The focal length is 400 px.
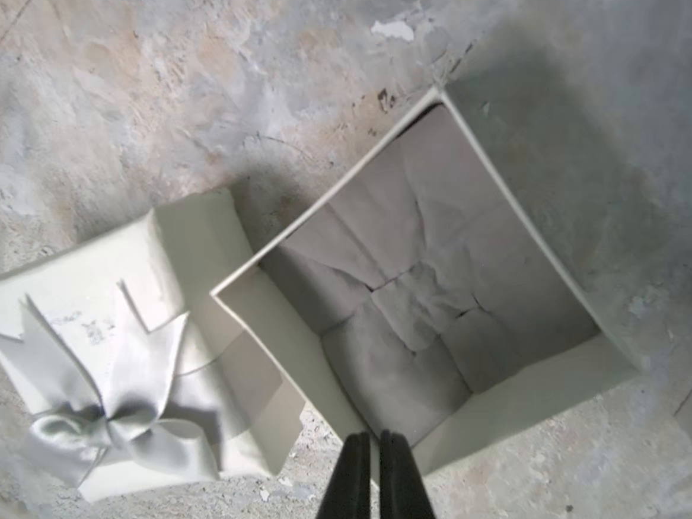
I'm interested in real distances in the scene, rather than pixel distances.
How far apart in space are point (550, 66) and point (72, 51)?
0.14m

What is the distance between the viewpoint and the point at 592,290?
11.3 centimetres

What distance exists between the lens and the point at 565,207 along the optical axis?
0.11 metres

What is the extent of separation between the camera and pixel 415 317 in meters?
0.13

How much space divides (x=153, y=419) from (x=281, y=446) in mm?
37

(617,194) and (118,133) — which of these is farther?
(118,133)

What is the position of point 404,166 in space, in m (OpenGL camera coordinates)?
(0.018, 0.025, -0.114)

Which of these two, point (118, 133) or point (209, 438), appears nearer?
point (209, 438)

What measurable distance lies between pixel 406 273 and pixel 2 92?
0.483ft

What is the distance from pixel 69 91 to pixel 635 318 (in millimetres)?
188

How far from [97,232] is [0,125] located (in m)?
0.05

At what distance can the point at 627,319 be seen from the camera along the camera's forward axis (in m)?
0.11

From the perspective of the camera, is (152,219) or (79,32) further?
(79,32)

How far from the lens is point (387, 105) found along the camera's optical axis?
11.0 cm

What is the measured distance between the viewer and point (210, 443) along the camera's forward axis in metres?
0.11

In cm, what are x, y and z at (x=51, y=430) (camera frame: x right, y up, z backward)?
(-7.8, -4.2, -11.4)

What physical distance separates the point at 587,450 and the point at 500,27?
12.4 centimetres

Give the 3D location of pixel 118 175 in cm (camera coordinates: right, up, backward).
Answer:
(-7.6, 2.7, -13.8)

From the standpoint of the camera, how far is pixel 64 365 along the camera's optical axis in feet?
0.37

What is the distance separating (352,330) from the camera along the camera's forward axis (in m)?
0.14

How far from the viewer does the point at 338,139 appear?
0.12m
